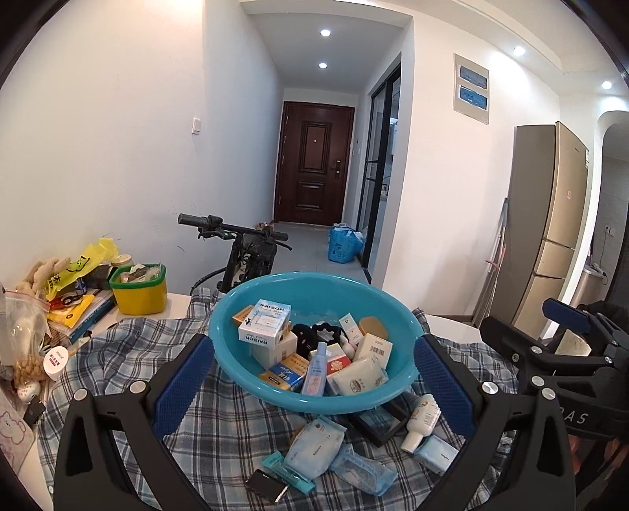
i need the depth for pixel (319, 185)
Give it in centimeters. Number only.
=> 400
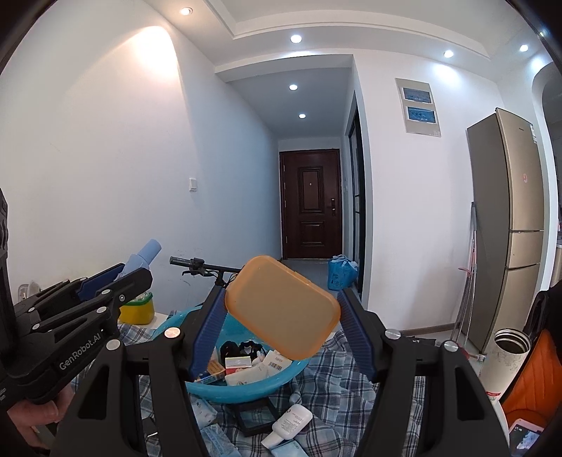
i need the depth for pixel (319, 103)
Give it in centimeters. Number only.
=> 244
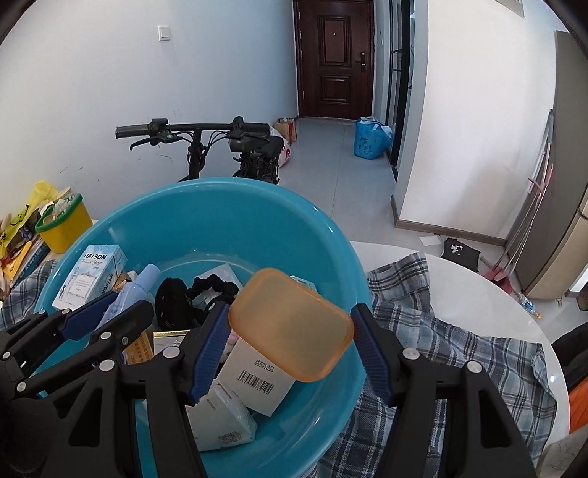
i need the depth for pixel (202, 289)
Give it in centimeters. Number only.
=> 24
